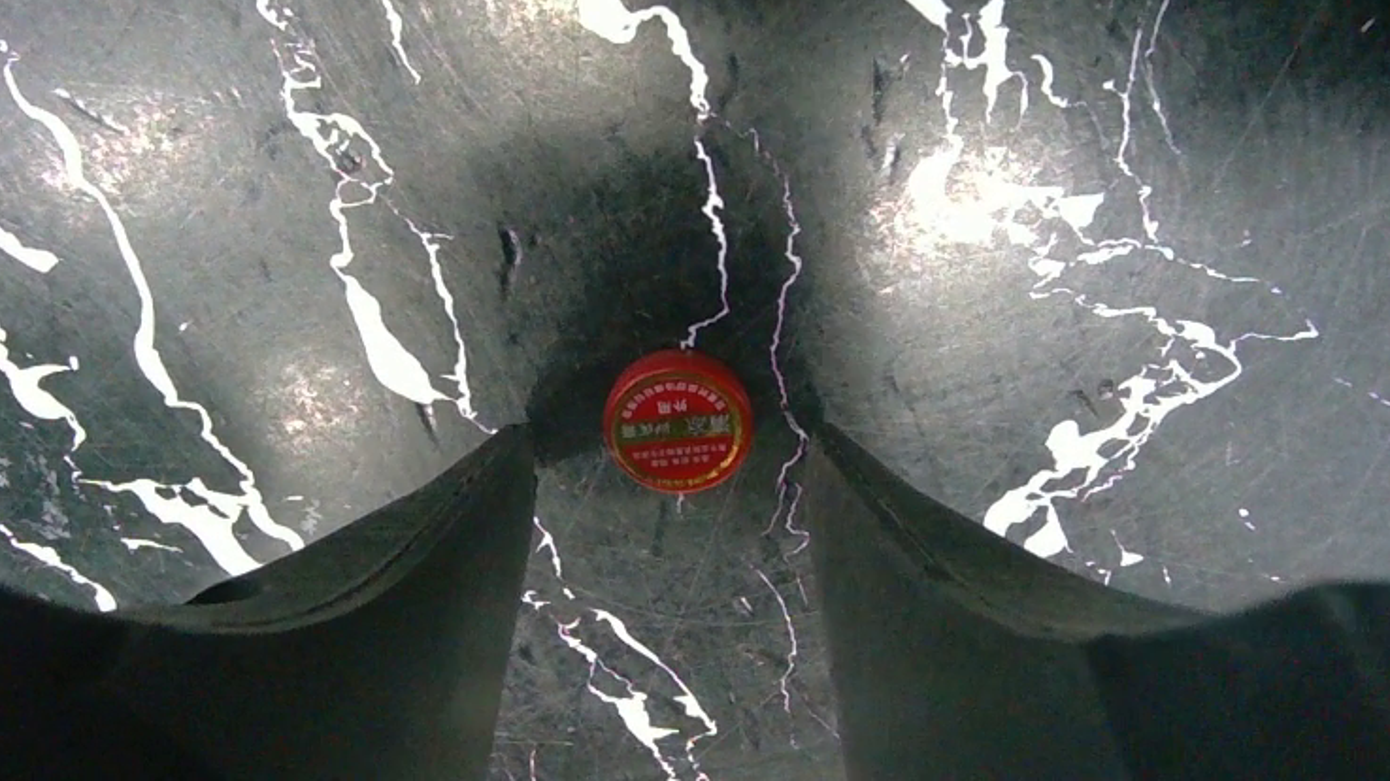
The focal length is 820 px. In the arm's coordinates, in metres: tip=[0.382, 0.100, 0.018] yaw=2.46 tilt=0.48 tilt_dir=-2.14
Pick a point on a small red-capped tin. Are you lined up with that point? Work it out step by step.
Small red-capped tin: at (678, 412)
Going straight down, the gripper lands at: (666, 441)
Error right in the image ≈ 0.002 m
Error up in the image ≈ 0.009 m
Image right, in the arm's axes = (cos(yaw), sin(yaw)) = (cos(2.46), sin(2.46)) = (-0.777, 0.630)
Image up, in the arm's axes = (-sin(yaw), cos(yaw)) = (-0.630, -0.777)
Move = error right × image right + error up × image up = 0.002 × (-0.777, 0.630) + 0.009 × (-0.630, -0.777) = (-0.007, -0.006) m
Goal = tip + move = (0.382, 0.100) + (-0.007, -0.006) = (0.375, 0.094) m
Length of the move = √((-0.007)² + (-0.006)²) = 0.009 m
Lined up (within 0.02 m)? 0.009 < 0.02, so yes
